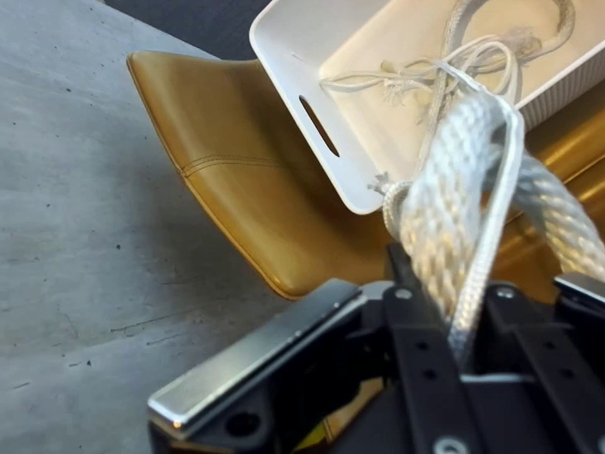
Question: Camera distance of point (527, 291)? (in centimeters)
Answer: 56.9 cm

Question: What's the distance from my viewpoint to point (543, 107)? (in centimeters)
Answer: 46.2 cm

Question: What's the difference between how far point (408, 62) is and how far point (580, 144) is from the camera? (in centimeters)
Answer: 10.8 cm

Question: I'd like the distance from the camera to point (12, 419). (in centimeters)
Answer: 42.2 cm

Question: Is point (205, 178) nearer the camera than point (94, 246) is?
Answer: yes

Question: How long would a straight line from point (527, 291) to point (580, 144) be? (in centimeters)
Answer: 19.1 cm

